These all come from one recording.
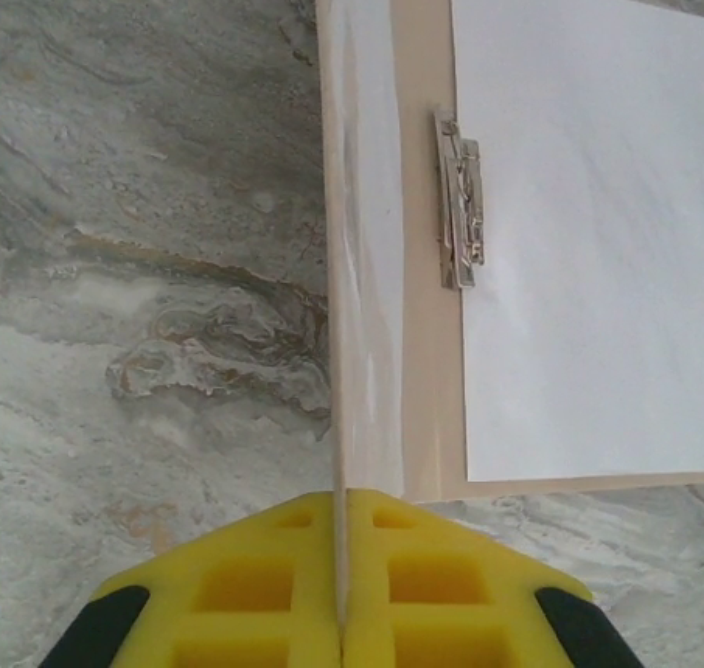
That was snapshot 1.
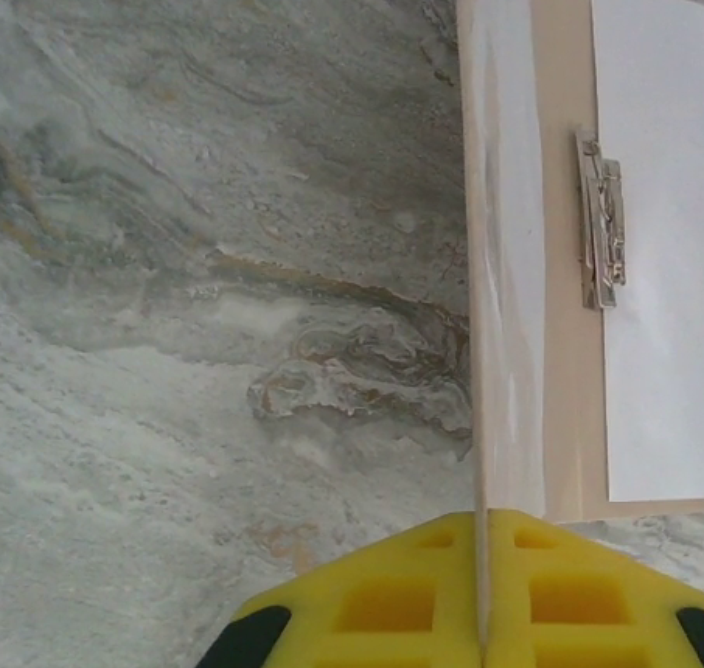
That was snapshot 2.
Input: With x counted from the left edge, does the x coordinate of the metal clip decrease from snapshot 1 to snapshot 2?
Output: no
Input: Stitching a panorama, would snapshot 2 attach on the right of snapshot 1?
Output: no
